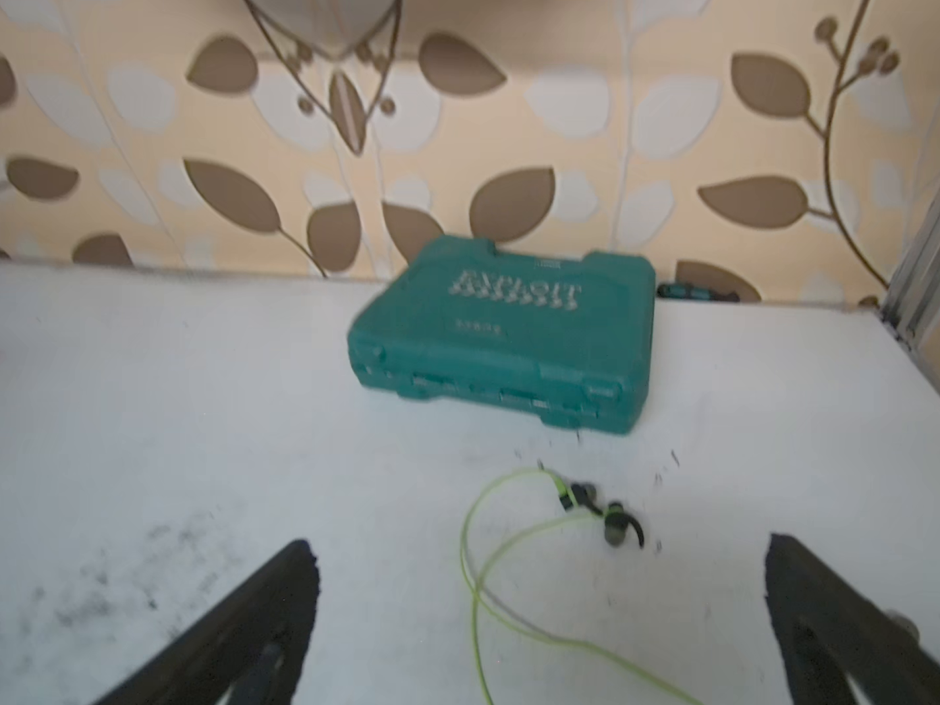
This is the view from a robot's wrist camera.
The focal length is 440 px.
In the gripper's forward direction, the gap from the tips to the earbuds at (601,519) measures 5.5 in.
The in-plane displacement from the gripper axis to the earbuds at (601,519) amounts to 1.7 in to the right and 6.0 in down.
